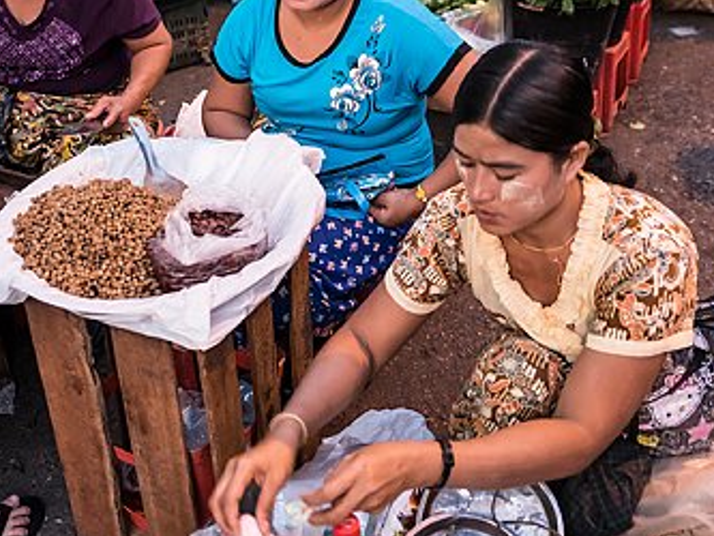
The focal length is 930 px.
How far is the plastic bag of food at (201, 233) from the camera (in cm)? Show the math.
Opposite edges: (148, 244), (269, 243)
Physical span ≈ 26.2 cm
Span in the image = √((269 − 148)² + (244 − 243)²) = 121 px
Depth = focal length × physical span / span in the image = 930 × 26.2 / 121 = 201.4 cm
